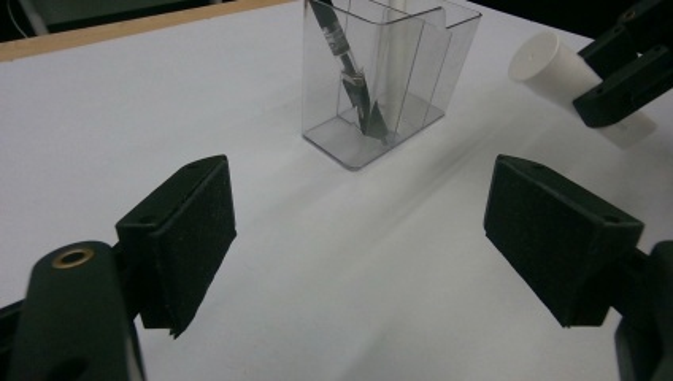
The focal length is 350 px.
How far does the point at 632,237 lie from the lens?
2.75 inches

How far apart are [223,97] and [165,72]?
0.07 metres

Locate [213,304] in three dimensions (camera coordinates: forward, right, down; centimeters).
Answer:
(16.9, -6.1, 5.6)

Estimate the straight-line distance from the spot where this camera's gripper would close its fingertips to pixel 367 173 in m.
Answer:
0.14

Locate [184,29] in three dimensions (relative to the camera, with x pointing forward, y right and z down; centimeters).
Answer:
(40.1, -17.8, -18.9)

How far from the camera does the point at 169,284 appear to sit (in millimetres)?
72

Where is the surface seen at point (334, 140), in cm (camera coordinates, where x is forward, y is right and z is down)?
(24.6, -0.2, -3.6)

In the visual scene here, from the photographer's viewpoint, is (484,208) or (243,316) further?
(484,208)

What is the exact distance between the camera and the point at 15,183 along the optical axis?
0.21 m

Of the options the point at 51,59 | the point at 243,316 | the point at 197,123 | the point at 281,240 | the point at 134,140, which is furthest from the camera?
the point at 51,59

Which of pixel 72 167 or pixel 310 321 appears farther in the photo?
pixel 72 167

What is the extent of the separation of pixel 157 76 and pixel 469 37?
27.3 centimetres

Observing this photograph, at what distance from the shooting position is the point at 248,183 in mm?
231

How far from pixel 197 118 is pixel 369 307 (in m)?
0.20

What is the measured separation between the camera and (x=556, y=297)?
0.08 meters

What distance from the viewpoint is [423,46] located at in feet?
0.71

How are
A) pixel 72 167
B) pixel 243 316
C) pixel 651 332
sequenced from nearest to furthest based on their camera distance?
pixel 651 332 < pixel 243 316 < pixel 72 167

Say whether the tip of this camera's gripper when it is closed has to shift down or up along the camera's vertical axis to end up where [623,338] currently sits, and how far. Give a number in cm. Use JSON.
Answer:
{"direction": "down", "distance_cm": 2.7}

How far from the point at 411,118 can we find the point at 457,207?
7.8 cm

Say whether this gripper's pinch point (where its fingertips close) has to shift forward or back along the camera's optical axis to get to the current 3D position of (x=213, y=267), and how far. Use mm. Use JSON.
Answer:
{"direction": "back", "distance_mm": 21}

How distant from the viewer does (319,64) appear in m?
0.22

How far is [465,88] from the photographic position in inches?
13.95

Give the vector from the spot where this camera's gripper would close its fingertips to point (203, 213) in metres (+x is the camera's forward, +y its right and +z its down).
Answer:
(-0.027, -0.043, 0.004)

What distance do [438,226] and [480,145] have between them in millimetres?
104

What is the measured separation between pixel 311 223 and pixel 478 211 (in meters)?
0.11

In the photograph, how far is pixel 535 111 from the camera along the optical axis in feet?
1.08
